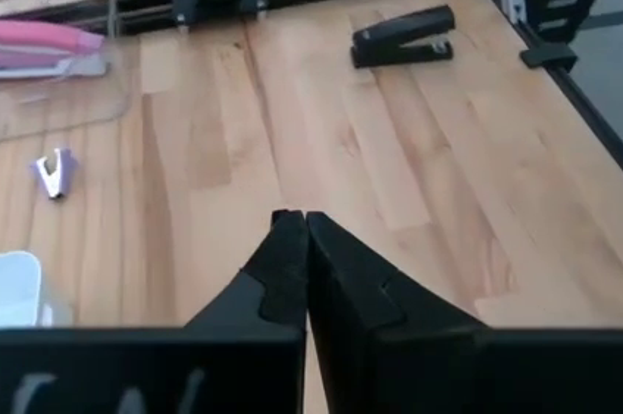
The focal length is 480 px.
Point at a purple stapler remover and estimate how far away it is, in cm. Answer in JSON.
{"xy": [52, 169], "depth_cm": 52.4}
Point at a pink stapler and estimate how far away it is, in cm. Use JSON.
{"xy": [30, 49], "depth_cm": 56.8}
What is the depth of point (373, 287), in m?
0.07
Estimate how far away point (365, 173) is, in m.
0.49
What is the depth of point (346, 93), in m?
0.56
